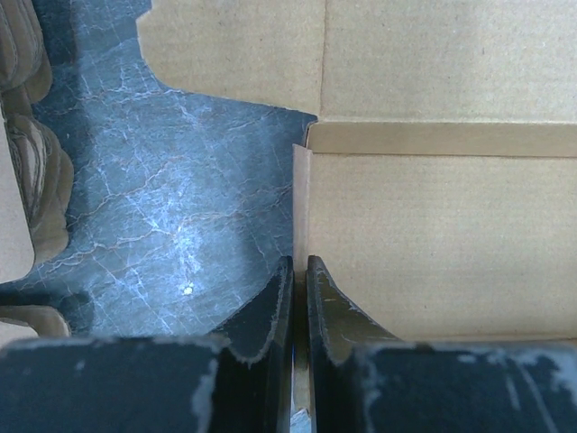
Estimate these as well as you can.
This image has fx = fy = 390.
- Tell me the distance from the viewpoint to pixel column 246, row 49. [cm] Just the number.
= 11.4
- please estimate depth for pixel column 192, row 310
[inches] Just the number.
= 6.9
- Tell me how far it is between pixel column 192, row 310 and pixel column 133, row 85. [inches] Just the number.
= 3.9
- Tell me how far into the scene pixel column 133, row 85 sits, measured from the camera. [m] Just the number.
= 0.164
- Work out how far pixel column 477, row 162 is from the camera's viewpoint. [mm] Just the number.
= 169
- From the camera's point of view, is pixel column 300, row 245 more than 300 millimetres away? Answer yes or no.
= No.
